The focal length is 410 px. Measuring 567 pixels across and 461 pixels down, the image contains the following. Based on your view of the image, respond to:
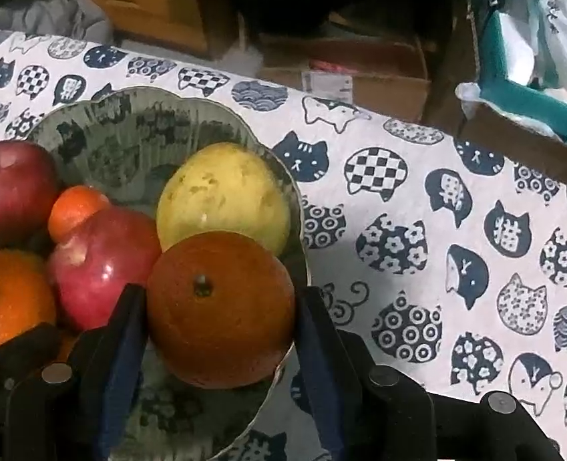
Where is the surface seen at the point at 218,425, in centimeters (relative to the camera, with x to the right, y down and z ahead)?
(-3.2, 10.5, 20.3)

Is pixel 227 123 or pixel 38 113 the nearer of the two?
pixel 227 123

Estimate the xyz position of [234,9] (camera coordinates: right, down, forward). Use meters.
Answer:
(-0.086, -0.440, 0.735)

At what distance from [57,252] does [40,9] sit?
708 mm

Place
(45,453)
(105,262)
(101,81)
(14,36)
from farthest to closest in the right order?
(14,36)
(101,81)
(105,262)
(45,453)

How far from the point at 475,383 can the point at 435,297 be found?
0.199 ft

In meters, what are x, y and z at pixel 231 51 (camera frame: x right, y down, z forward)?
(-0.102, -0.376, 0.806)

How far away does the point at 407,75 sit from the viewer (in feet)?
1.963

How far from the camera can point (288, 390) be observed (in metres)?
0.204

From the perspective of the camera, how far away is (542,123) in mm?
341

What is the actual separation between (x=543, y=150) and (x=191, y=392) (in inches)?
15.84

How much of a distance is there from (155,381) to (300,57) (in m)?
0.587

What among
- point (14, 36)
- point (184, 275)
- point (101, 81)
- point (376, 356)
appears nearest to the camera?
point (184, 275)

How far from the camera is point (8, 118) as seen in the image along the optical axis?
0.301 m

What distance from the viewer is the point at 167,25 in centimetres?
72.6

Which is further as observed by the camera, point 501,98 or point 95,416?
point 501,98

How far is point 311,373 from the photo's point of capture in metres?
0.096

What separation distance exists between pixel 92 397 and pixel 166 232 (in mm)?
119

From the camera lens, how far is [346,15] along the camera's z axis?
68.5cm

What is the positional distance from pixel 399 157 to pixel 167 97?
16.9cm

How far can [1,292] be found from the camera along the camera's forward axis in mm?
144

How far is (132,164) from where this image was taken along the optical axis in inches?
11.03

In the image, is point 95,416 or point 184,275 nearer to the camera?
point 95,416
